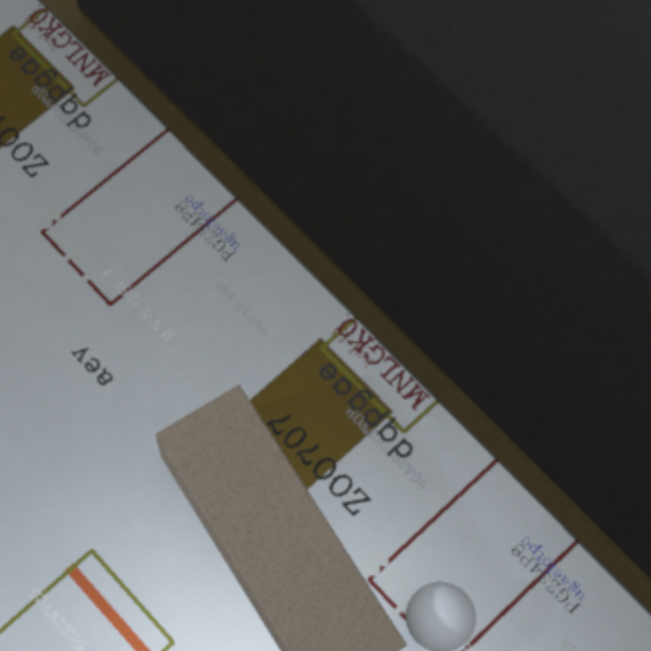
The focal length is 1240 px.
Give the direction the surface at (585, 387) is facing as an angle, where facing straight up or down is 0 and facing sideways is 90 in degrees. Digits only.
90

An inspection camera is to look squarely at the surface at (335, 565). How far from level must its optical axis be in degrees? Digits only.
90

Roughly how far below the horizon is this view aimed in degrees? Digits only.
70

